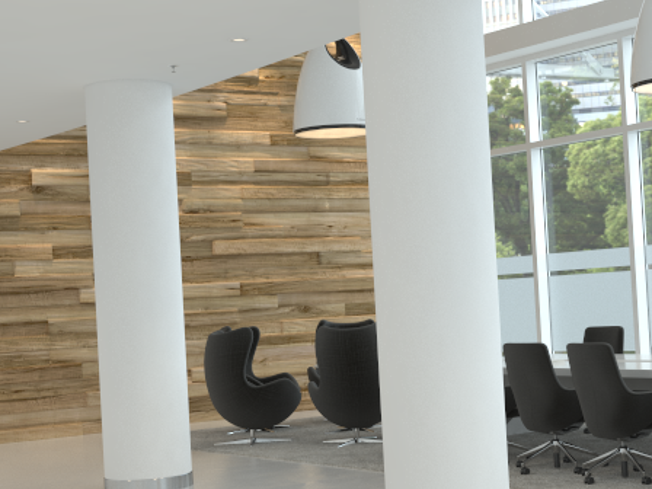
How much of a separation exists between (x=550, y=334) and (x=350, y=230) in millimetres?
2927

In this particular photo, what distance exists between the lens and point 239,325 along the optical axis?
1591 centimetres

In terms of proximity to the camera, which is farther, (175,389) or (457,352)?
(175,389)

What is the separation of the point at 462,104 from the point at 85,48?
10.2 feet

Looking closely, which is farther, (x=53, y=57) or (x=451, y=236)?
(x=53, y=57)

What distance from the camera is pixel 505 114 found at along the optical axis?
16582 mm

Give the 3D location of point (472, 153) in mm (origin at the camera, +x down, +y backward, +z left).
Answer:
(-469, -6636, -756)

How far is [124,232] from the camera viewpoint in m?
9.79

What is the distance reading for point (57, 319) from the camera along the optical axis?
14.8 meters

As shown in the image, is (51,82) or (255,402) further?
(255,402)

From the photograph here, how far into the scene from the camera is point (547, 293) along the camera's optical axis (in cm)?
1601

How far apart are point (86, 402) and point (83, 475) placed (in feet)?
12.7

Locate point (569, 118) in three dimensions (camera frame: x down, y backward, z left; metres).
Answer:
(-1.54, -15.69, -2.99)

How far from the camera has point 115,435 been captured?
978 centimetres

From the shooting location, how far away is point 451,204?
6563 mm

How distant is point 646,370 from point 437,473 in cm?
308

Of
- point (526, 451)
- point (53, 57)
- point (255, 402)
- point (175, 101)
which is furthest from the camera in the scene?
point (175, 101)

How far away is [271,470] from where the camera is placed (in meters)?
10.5

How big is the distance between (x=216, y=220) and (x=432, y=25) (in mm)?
9428

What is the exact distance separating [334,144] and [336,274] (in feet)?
5.48

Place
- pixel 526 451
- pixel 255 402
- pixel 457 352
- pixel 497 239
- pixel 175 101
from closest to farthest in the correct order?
pixel 457 352, pixel 526 451, pixel 255 402, pixel 175 101, pixel 497 239

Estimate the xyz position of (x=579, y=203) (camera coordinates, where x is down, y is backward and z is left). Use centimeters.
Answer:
(-51, -1557, -310)

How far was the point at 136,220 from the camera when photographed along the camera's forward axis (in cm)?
979
